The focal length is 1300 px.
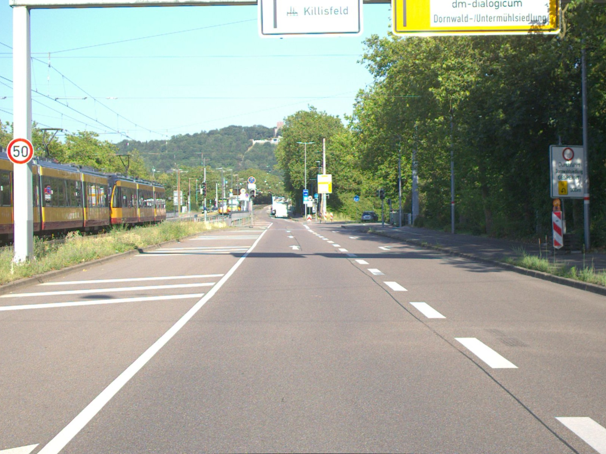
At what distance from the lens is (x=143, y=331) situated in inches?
622

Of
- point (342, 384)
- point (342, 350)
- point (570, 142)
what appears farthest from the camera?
point (570, 142)

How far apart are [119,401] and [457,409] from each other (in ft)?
8.58

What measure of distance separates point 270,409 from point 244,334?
18.7 feet

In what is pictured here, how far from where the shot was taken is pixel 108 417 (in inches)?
367

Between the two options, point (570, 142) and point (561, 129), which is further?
point (561, 129)

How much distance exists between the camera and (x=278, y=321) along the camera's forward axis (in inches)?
683

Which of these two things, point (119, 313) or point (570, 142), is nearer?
point (119, 313)

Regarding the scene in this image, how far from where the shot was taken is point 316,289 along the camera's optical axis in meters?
24.1

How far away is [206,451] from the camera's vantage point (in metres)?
8.05

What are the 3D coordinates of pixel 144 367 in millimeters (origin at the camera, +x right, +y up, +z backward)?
(-1489, -1314, -12217)

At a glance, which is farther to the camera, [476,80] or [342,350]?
[476,80]

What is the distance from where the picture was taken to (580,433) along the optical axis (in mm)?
8817

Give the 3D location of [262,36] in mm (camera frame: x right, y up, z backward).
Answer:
(-895, 4159, -28404)

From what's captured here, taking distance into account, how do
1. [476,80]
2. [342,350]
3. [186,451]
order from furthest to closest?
[476,80] → [342,350] → [186,451]

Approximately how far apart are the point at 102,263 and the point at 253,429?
76.4 feet

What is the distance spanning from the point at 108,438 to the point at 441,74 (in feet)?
156

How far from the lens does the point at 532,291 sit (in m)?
23.9

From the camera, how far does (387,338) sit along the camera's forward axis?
1517 centimetres

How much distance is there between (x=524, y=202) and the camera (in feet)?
185

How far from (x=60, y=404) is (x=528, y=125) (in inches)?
1342

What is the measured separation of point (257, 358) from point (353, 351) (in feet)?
3.76

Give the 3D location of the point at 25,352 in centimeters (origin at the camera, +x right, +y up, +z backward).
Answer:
(-286, -128, -1341)
